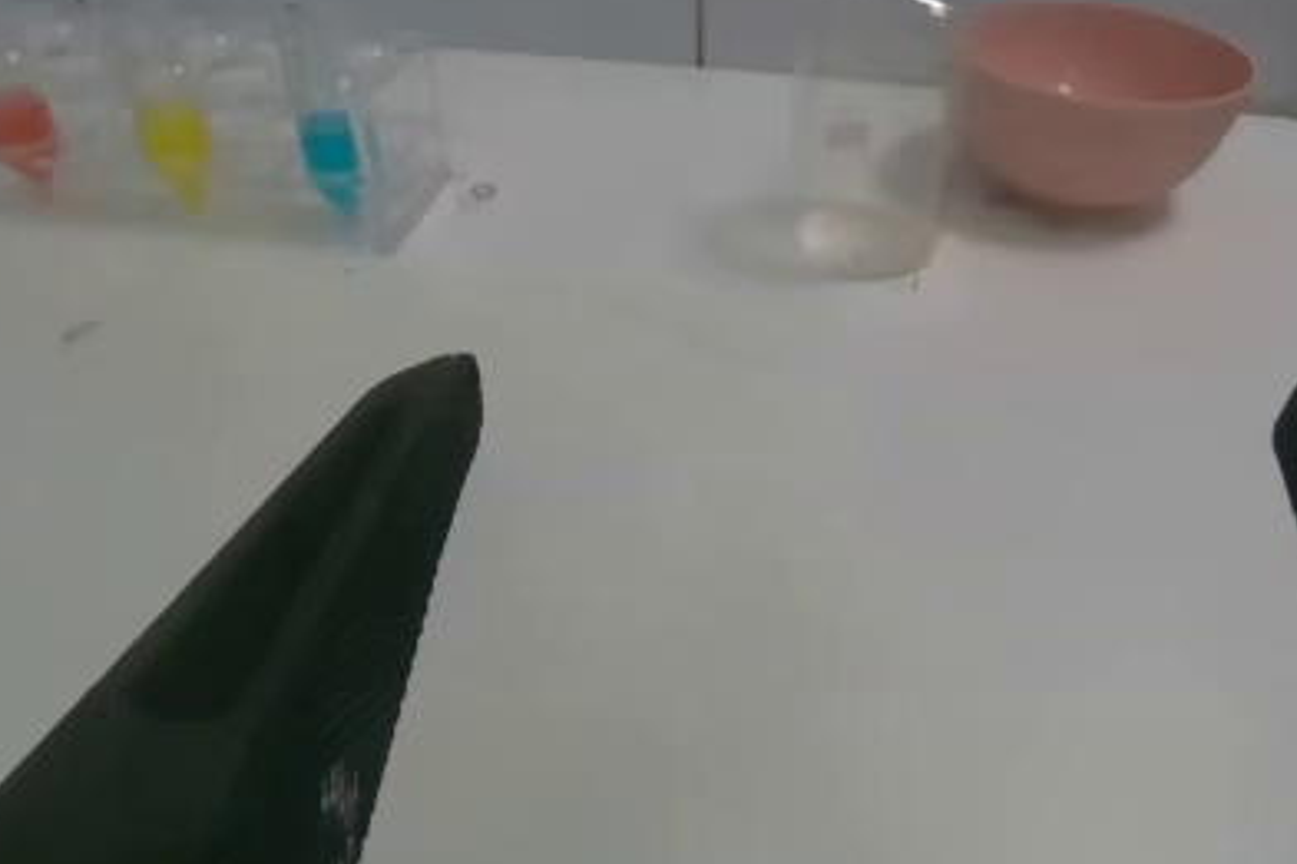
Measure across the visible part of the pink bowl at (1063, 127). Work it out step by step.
Physical span ≈ 13.0 cm
Edge pixels: (954, 105), (1245, 105)
Span in pixels = 1245 - 954 = 291 px
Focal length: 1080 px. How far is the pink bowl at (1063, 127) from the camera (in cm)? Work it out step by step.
Distance from the camera = focal length · physical span / span in pixels = 1080 · 13.0 / 291 = 48.2 cm
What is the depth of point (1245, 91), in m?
0.48
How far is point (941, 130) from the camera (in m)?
0.50
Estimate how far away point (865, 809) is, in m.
0.28
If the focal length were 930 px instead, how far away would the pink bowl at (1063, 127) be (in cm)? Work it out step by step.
Distance from the camera = focal length · physical span / span in pixels = 930 · 13.0 / 291 = 41.5 cm
